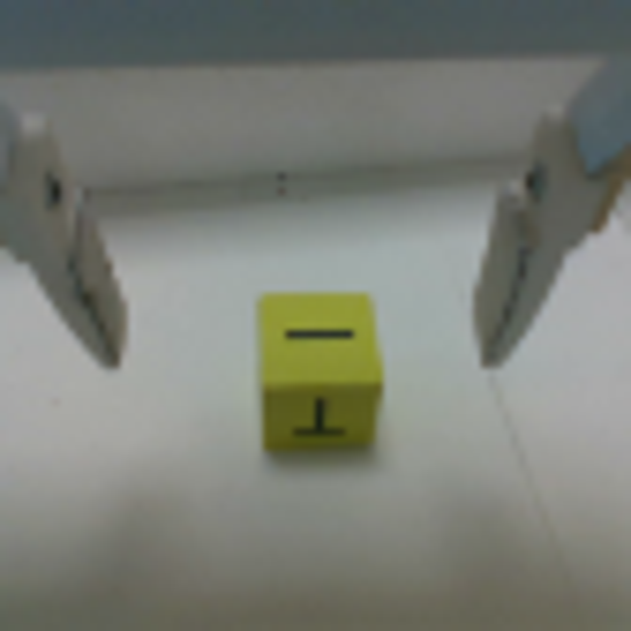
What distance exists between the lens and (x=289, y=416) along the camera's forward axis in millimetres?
229

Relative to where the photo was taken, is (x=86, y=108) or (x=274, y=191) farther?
(x=274, y=191)

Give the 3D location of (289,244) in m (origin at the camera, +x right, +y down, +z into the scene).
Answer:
(-0.013, -0.028, 0.299)

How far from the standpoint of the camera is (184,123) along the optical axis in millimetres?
297

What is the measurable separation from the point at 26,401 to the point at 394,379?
0.118 metres

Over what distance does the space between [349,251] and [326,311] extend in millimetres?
69

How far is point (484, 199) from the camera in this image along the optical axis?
0.317 metres

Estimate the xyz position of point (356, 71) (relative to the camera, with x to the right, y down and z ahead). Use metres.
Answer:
(0.012, -0.090, 0.290)

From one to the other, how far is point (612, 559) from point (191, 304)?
15.7cm

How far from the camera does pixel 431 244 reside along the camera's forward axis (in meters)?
0.301

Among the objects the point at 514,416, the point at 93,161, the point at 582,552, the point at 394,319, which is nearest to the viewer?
the point at 582,552

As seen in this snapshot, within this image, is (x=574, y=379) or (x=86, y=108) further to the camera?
(x=86, y=108)

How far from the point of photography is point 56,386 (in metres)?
0.256

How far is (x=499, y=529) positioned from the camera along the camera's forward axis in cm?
22.9

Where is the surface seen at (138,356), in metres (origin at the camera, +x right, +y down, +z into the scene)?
(-0.061, 0.013, 0.265)

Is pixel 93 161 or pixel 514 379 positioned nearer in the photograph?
pixel 514 379

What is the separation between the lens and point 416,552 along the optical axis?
0.736ft

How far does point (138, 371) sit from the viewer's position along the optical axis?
0.856 ft

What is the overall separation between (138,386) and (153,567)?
0.061m

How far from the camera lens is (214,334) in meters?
0.271

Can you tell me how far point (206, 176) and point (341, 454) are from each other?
134 mm

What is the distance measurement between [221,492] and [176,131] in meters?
0.141

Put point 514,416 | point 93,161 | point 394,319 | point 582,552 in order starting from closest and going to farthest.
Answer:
1. point 582,552
2. point 514,416
3. point 394,319
4. point 93,161
